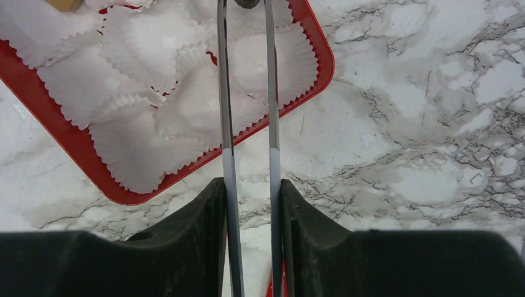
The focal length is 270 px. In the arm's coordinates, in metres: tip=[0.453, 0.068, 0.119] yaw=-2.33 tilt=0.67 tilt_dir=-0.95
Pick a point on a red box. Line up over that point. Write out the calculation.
Red box: at (20, 78)
Going straight down, the gripper lands at: (242, 147)
Offset right in the image ≈ -0.143 m
Offset up in the image ≈ 0.060 m
Image right, in the arm's axes = (cos(yaw), sin(yaw)) = (cos(-2.33), sin(-2.33)) = (-0.688, -0.725)
Image up, in the arm's axes = (-sin(yaw), cos(yaw)) = (0.725, -0.688)
Move = offset right · image right + offset up · image up = -0.143 · (-0.688, -0.725) + 0.060 · (0.725, -0.688) = (0.142, 0.062) m
Target = tip + move = (0.453, 0.068) + (0.142, 0.062) = (0.595, 0.130) m
Length of the move = √(0.142² + 0.062²) = 0.155 m
Lined up already (within 0.02 m)? 0.155 ≥ 0.02, so no
